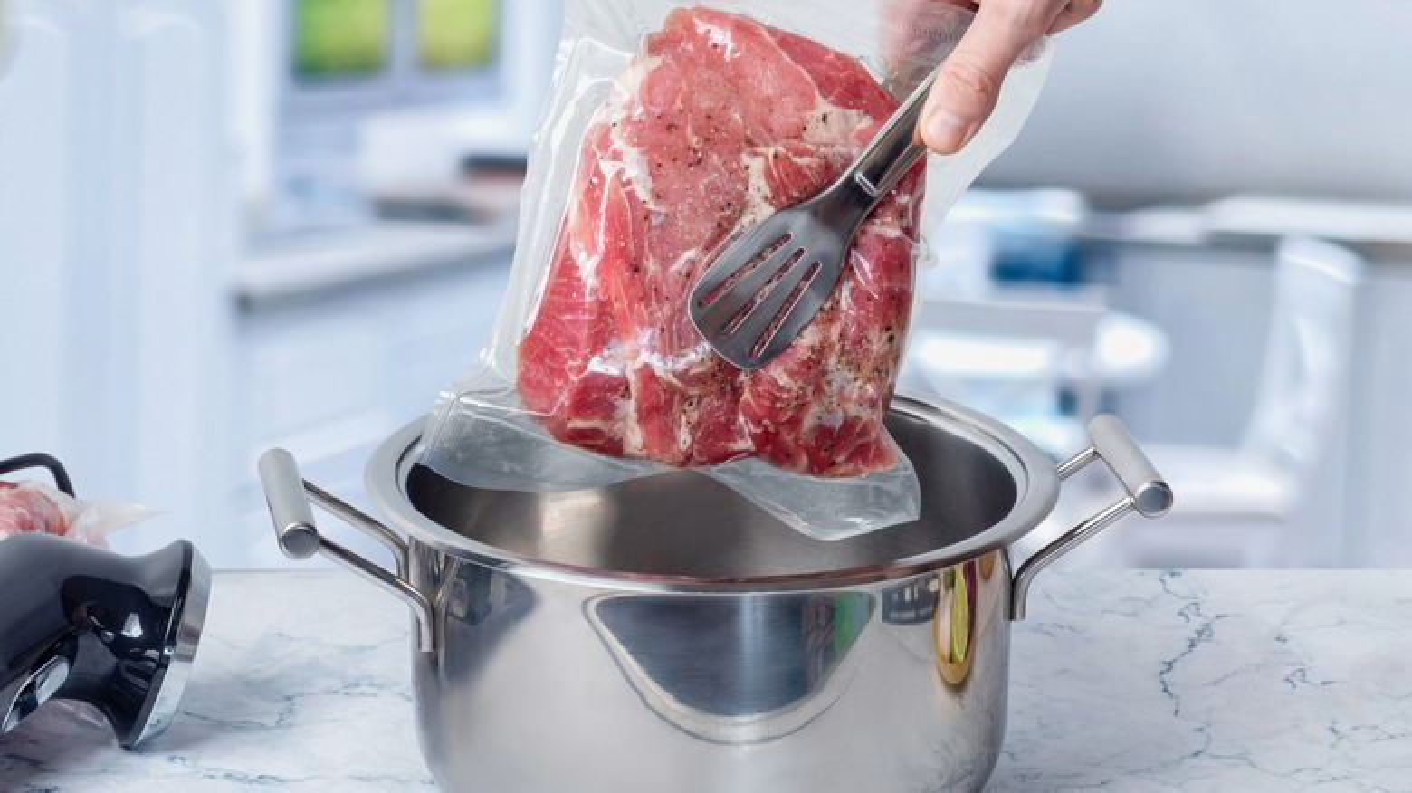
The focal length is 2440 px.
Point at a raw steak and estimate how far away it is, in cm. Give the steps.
Position in the image: (663, 234)
Endpoints: (696, 462), (746, 20)
Span in the image = sqrt((746 - 696)**2 + (462 - 20)**2) = 445 px
Real span ~ 17.1 cm
Distance from the camera = focal length * real span / span in the image = 2440 * 17.1 / 445 = 93.8 cm
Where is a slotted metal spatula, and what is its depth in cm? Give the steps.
Position in the image: (801, 250)
Endpoints: (714, 348), (934, 73)
Span in the image = sqrt((934 - 714)**2 + (348 - 73)**2) = 352 px
Real span ~ 13.5 cm
Distance from the camera = focal length * real span / span in the image = 2440 * 13.5 / 352 = 93.6 cm
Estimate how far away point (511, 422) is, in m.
0.96
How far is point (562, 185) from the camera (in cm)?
95.7
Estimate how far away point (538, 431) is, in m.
0.96
